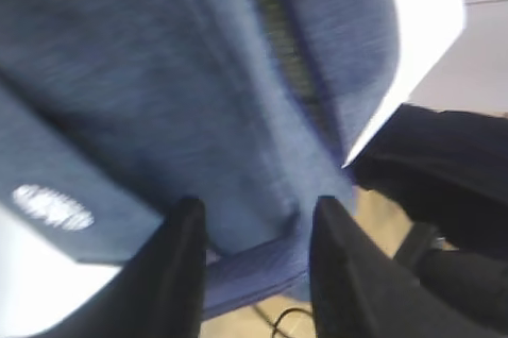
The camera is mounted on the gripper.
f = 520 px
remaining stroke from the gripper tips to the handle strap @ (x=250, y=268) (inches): 0.3
